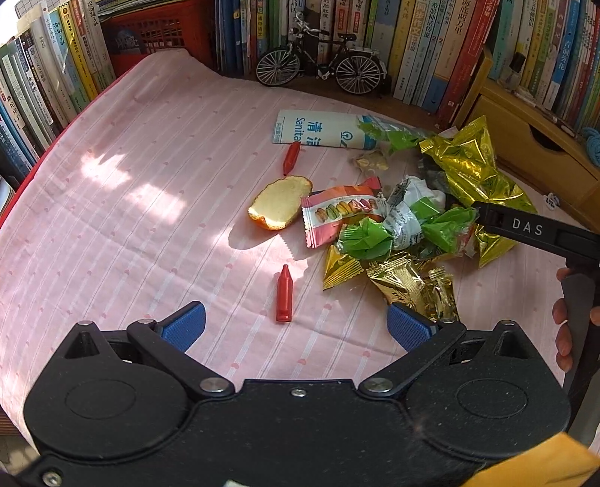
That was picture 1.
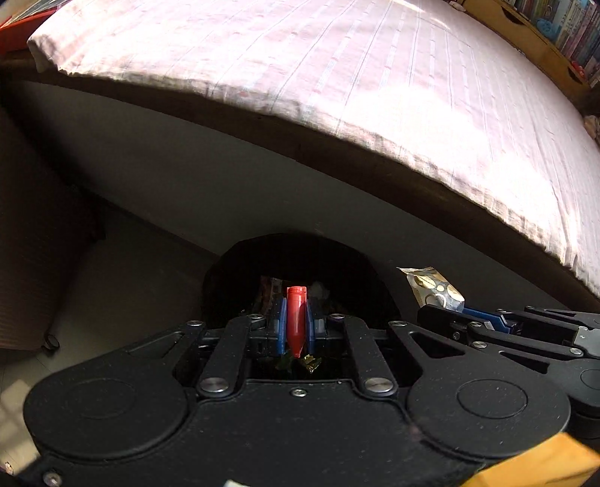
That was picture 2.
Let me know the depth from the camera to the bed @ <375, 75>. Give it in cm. 20.0
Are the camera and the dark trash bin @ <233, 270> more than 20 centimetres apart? Yes
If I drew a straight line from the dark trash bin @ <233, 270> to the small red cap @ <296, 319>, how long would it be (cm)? 32.4
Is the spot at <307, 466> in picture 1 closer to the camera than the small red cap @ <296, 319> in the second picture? Yes
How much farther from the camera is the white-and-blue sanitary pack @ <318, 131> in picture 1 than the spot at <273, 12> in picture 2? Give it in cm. 8.4
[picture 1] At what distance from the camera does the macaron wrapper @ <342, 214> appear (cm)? 23.0
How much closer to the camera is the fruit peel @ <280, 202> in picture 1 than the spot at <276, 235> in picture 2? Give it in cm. 17.3
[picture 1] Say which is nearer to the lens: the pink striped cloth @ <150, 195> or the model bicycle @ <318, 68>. pink striped cloth
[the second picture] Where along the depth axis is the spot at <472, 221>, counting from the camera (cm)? 19.4
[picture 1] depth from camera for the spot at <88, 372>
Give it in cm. 5.2
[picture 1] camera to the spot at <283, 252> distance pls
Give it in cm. 24.2
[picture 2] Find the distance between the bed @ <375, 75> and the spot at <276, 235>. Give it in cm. 27.8
